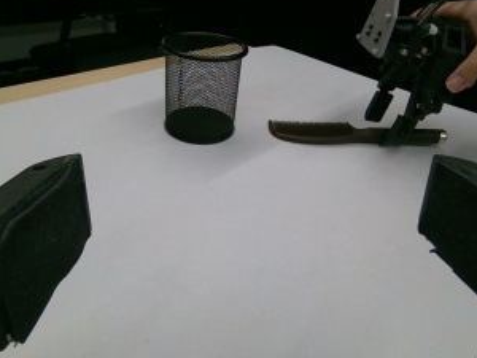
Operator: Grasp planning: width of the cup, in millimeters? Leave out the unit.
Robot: 75
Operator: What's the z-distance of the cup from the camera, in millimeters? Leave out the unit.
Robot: 337
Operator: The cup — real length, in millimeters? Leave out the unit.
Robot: 128
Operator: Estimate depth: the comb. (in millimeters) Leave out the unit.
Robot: 412
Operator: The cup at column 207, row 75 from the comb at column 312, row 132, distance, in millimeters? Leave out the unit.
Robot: 149
